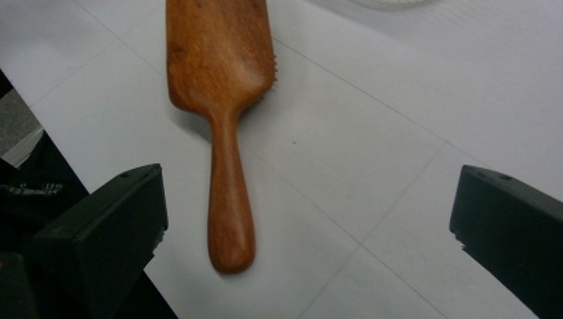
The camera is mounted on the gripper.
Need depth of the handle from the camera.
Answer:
The camera is separated from the handle by 174 millimetres.
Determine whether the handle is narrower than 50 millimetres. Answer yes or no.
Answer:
Yes
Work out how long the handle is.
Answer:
Taking its longest dimension, the handle measures about 99 millimetres.
